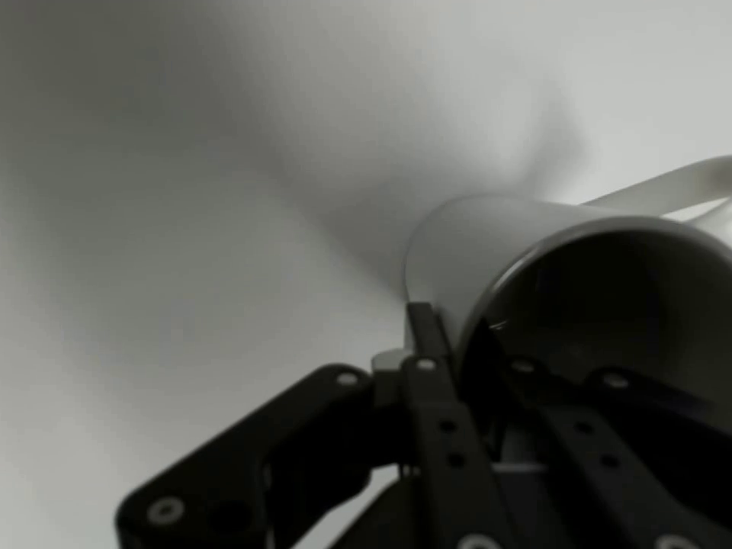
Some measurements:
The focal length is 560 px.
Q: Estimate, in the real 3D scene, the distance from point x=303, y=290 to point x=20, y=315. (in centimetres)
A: 13.9 centimetres.
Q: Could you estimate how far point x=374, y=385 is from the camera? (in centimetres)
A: 12.7 centimetres.
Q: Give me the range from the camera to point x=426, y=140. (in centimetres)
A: 24.8 centimetres.
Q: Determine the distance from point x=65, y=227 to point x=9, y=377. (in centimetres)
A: 8.6 centimetres.
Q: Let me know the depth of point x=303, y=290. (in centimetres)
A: 26.5 centimetres.
